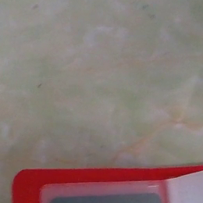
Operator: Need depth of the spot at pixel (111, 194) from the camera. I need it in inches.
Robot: ~5.1 inches
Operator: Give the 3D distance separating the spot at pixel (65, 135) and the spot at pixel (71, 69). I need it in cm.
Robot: ~3.6 centimeters
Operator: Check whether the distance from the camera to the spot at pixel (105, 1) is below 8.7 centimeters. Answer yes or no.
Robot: No
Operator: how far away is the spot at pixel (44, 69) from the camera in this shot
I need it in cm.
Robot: ~15.9 centimeters
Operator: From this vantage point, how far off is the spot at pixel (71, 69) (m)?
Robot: ~0.162 meters
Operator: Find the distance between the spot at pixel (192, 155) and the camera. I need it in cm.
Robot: ~16.0 centimeters
